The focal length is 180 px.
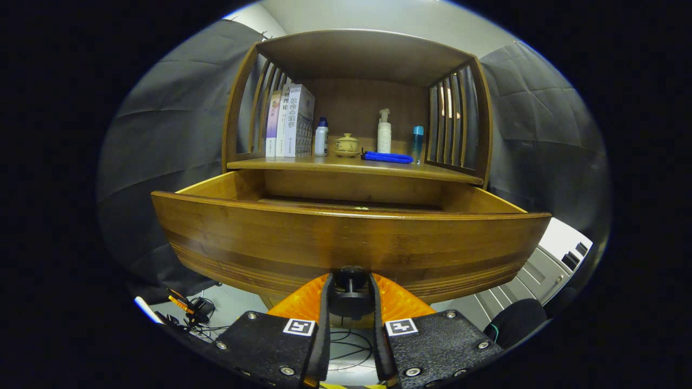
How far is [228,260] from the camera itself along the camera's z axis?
0.487ft

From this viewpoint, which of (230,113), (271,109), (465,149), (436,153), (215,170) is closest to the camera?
(230,113)

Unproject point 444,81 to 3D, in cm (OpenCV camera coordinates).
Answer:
(30.0, -43.9, 37.2)

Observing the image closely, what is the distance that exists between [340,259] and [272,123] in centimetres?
46.9

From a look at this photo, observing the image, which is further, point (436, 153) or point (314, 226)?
point (436, 153)

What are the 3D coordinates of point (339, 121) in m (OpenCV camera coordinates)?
(-0.038, -0.330, 0.573)

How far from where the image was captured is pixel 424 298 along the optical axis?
0.156m

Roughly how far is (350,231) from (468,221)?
0.332 feet

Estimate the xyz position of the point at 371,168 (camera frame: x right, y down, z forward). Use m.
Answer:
(0.035, -0.062, 0.287)

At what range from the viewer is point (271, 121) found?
0.420 metres

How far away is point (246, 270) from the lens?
151mm

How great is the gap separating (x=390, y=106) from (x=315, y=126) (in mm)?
285

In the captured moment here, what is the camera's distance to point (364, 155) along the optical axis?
463 mm

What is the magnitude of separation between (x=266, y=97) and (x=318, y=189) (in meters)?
0.344

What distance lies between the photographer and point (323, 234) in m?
0.133

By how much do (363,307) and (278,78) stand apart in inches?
25.40

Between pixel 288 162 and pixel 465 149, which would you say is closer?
pixel 288 162

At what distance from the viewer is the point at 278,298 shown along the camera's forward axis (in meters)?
0.160

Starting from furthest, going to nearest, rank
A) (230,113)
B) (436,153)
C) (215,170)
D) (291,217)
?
(215,170)
(436,153)
(230,113)
(291,217)

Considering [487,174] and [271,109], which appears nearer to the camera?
[487,174]

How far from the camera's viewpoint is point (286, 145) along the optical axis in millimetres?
433

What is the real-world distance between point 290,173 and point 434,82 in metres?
0.614

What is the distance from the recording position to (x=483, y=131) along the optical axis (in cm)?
26.1
